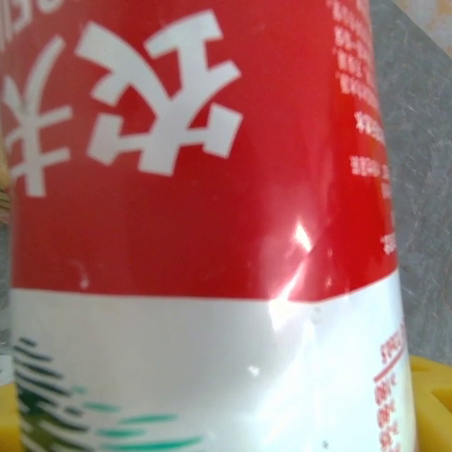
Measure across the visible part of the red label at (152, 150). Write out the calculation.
Actual size ≈ 5.8 cm
Opposite edges: (8, 150), (384, 150)
Apparent size = 384 - 8 = 376 px
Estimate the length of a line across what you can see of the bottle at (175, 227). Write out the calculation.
Actual size ≈ 5.8 cm
Opposite edges: (12, 244), (390, 206)
Apparent size = √((390 - 12)² + (244 - 206)²) = 380 px
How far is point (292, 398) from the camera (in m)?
0.045
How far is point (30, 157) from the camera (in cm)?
5.0
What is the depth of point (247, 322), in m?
0.045
